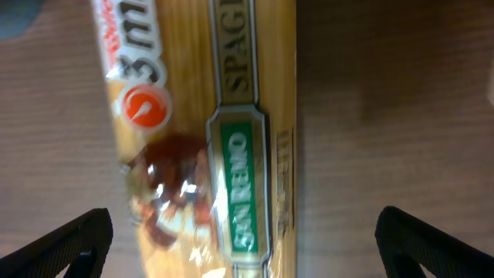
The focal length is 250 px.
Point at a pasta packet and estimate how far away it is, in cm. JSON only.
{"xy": [197, 54], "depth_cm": 9.4}
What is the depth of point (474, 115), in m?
0.123
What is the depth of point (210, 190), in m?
0.111
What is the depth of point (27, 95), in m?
0.145
